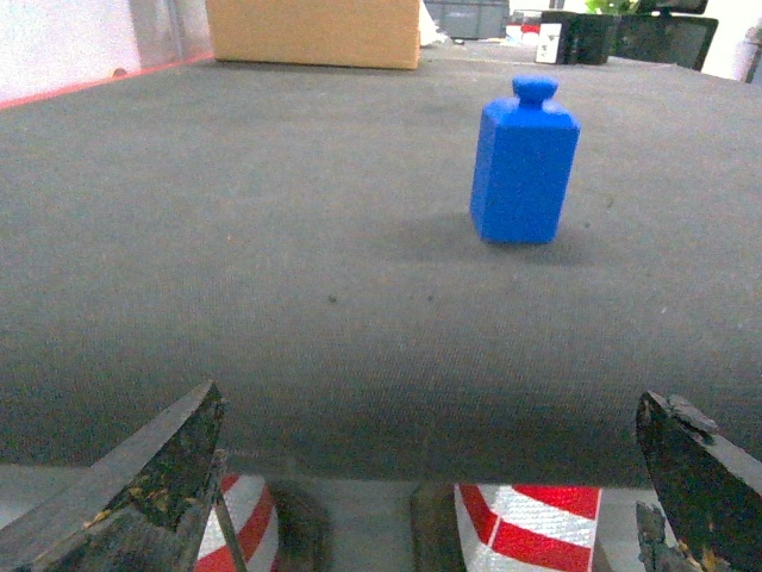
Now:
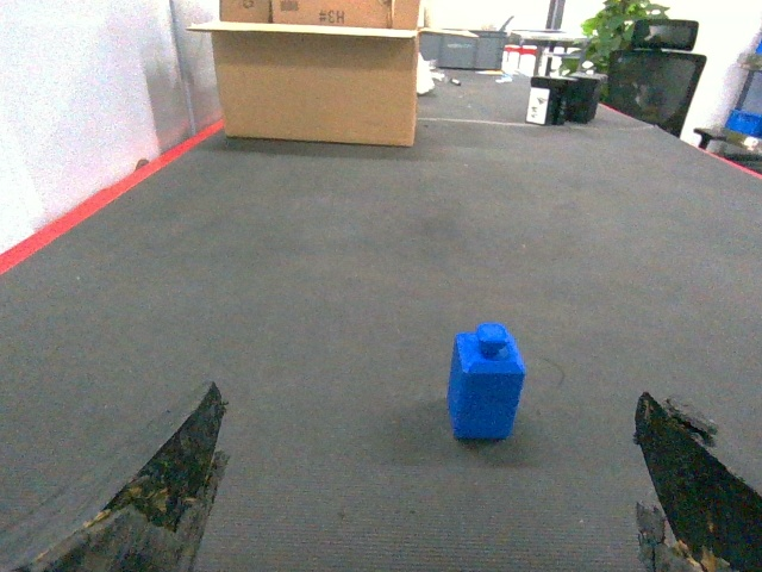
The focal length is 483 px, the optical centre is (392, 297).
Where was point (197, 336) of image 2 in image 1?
[159, 168]
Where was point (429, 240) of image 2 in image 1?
[438, 118]
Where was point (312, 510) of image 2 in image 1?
[292, 294]
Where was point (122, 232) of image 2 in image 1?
[86, 107]
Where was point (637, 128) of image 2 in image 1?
[654, 67]
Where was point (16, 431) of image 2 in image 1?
out of view
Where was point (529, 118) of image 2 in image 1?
[538, 58]
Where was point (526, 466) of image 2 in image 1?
[579, 264]
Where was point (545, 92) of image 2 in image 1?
[557, 27]
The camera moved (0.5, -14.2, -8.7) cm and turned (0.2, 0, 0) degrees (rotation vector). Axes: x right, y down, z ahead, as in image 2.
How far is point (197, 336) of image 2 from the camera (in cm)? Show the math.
In image 1: (159, 168)
Lens distortion: small
With the camera's turn undone = (159, 168) rotated by (-0.2, 0, 0) degrees = (159, 170)
Shift in y = 170 - 336 = -166 px
Pixels from centre = 170 - 297 = -127 px
Depth = (focal length * move down - pixels from centre * move ahead) / shift = (483 * (-14.2) - (-127) * (-8.7)) / (-166) = (-6858.6 - 1104.9) / (-166) = -7963.5 / (-166) = 48.0 cm
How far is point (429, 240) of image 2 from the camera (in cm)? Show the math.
In image 1: (438, 118)
Lens distortion: small
With the camera's turn undone = (438, 118) rotated by (-0.2, 0, 0) degrees = (438, 120)
Shift in y = 120 - 240 = -120 px
Pixels from centre = 120 - 297 = -177 px
Depth = (focal length * move down - pixels from centre * move ahead) / shift = (483 * (-14.2) - (-177) * (-8.7)) / (-120) = (-6858.6 - 1539.9) / (-120) = -8398.5 / (-120) = 70.0 cm
